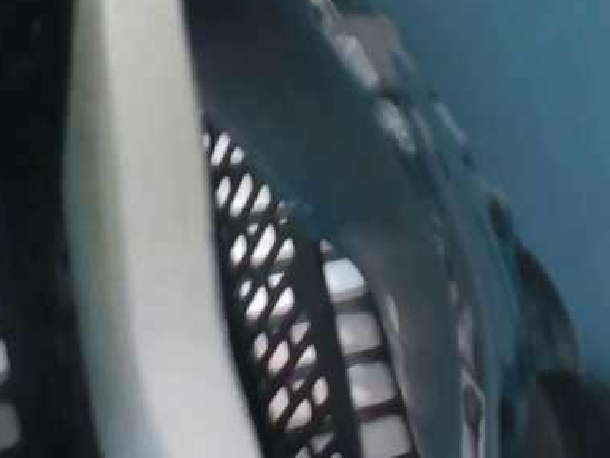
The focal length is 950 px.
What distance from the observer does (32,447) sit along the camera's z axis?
337 mm

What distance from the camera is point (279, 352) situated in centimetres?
35.5

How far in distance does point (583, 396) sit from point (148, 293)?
70 millimetres

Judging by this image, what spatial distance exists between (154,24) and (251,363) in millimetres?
218

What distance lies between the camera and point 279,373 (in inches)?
13.91

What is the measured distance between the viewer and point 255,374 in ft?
1.17

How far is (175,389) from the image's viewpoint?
0.15 meters

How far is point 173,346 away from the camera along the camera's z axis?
0.15 m

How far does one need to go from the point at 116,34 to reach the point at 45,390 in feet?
0.66

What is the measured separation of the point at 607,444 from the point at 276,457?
0.27m

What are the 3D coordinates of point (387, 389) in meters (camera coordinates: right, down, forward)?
(0.032, 0.062, 0.374)

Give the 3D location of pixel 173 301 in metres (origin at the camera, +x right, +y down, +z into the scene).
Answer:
(-0.020, 0.011, 0.148)

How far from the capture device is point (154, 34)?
0.508ft

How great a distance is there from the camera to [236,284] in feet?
1.18

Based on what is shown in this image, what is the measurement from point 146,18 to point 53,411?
197 mm

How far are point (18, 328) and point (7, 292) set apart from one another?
14mm

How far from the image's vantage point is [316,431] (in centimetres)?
34.7

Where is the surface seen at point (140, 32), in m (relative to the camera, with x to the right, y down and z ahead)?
(-0.027, -0.032, 0.154)
